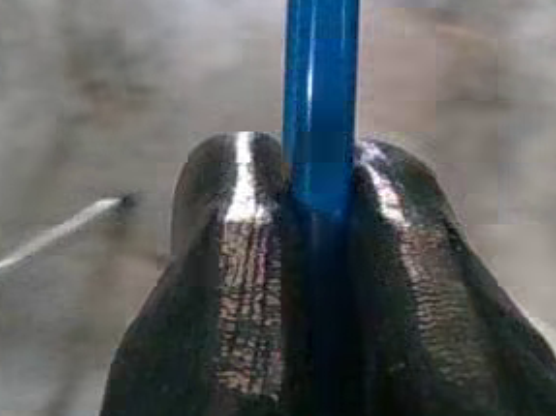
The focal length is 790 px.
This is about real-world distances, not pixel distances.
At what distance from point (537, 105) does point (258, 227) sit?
38.24 inches

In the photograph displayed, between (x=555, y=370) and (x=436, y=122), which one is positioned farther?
(x=436, y=122)

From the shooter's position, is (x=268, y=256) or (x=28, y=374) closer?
(x=268, y=256)

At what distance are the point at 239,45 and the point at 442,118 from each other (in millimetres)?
293

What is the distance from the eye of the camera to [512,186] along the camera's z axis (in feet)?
3.036

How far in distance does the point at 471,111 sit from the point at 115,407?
96.1 cm

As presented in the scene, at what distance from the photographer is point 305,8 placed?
78mm

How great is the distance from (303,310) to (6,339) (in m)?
0.876

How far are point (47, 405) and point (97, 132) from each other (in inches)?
13.58

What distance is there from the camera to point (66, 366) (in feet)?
2.826

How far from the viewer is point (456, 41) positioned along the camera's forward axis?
1.042 metres

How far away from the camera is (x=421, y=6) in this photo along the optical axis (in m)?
1.082

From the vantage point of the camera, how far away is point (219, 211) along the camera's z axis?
0.242ft

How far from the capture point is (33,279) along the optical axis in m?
0.911

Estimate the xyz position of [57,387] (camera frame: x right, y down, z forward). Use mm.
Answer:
(-234, 189, 852)

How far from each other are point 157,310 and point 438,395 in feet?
0.079

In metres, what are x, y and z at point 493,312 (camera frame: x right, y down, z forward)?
(0.017, 0.008, 0.066)

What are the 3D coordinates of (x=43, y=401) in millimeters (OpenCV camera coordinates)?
(-247, 202, 847)

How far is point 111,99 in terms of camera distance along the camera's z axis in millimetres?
1034

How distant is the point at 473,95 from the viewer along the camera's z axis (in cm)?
99.4

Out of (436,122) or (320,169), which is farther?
(436,122)
